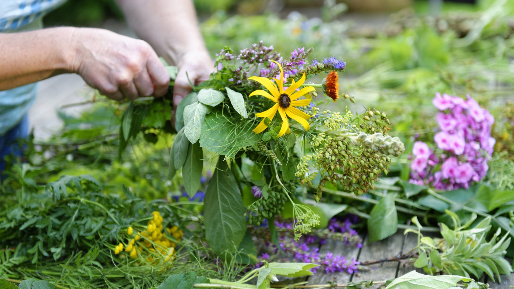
Q: 20 in wide hole, the bundle of wildflowers at 268,140 pass or not
[A] No
[B] Yes
A: [B] Yes
Q: Teleop here, how wide is the green leaf at 224,211 so I can set the jaws?
[A] 3.2 in
[B] 2.0 in
[C] 5.1 in
A: [B] 2.0 in
Q: What is the maximum extent of the green leaf at 224,211?
[A] 5.0 in
[B] 3.4 in
A: [A] 5.0 in
Q: Tell me: the pink phlox cluster at 455,146 or the bundle of wildflowers at 268,140, which is nearer the camera?
[A] the pink phlox cluster
[B] the bundle of wildflowers
A: [B] the bundle of wildflowers
Q: Measure the width of the pink phlox cluster at 455,146 from the image.
[A] 6.3 in
[B] 8.9 in
[C] 12.5 in
[D] 4.5 in
A: [D] 4.5 in
